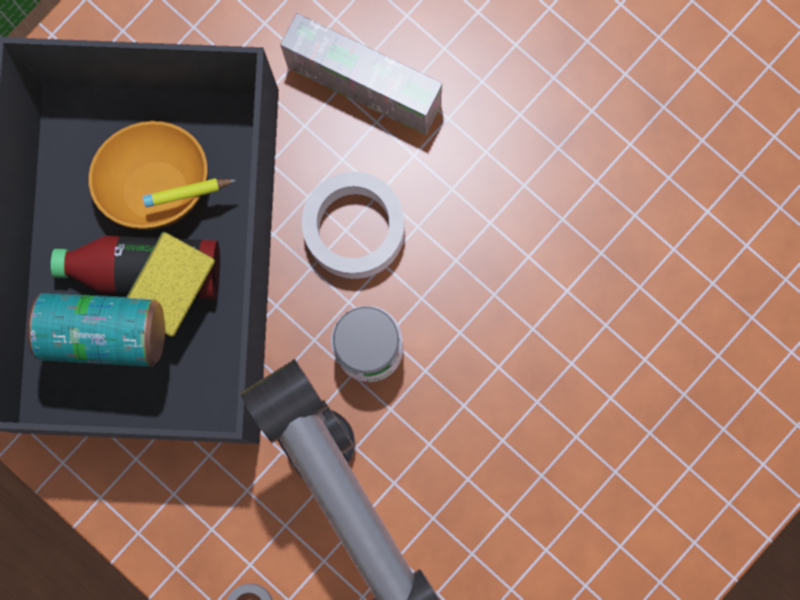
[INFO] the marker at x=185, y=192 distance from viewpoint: 1.7 m.
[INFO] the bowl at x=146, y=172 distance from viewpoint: 1.7 m.
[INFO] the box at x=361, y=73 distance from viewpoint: 1.7 m.
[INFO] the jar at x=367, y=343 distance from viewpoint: 1.6 m.
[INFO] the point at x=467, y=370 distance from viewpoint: 1.7 m.
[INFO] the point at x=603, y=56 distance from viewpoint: 1.8 m.
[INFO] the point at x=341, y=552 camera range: 1.7 m.
